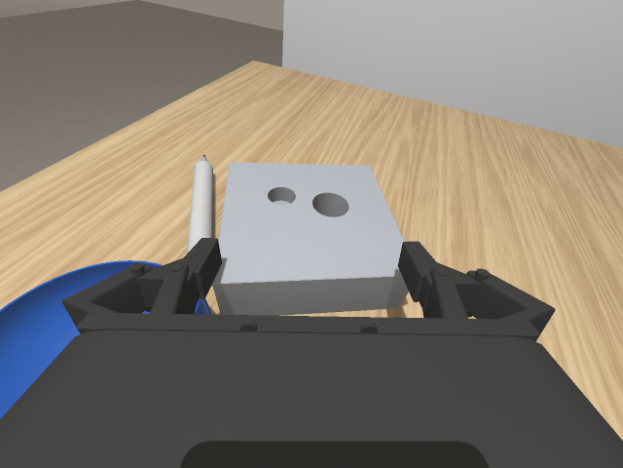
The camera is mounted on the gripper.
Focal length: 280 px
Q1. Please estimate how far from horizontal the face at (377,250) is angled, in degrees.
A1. 0

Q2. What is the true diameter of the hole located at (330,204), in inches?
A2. 1.0

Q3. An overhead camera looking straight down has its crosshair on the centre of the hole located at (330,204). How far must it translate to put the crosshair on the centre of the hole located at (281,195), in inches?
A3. 1.3

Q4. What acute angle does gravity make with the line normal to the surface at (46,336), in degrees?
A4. 38

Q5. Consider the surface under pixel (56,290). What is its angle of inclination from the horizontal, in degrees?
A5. 82

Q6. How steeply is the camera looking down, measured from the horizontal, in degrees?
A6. 46

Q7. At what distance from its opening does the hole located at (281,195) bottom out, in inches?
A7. 0.5

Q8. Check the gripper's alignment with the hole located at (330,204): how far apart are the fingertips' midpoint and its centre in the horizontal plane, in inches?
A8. 2.2

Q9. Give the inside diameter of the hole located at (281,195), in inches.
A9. 0.7

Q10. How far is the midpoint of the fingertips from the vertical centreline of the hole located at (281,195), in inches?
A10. 2.4

